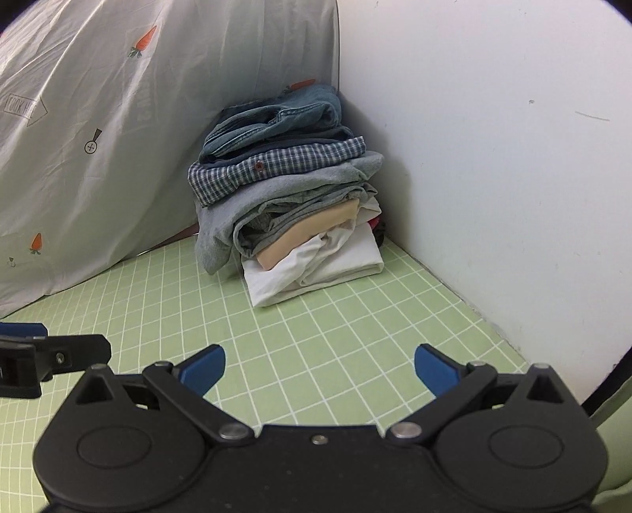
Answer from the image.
> How distant is the green sheet at (316, 316) from the surface at (416, 162)?
25.6 centimetres
> Can you tell me whether the surface at (153, 172) or the surface at (483, 152) is closer to the camera?
The surface at (483, 152)
> how far away is the surface at (288, 79) from the camera in this shot
50.3 centimetres
> Depth of the surface at (416, 162) from the viewer?
38.2 centimetres
> Which has the larger distance to the camera, the green sheet at (316, 316) or the surface at (311, 487)?
The green sheet at (316, 316)
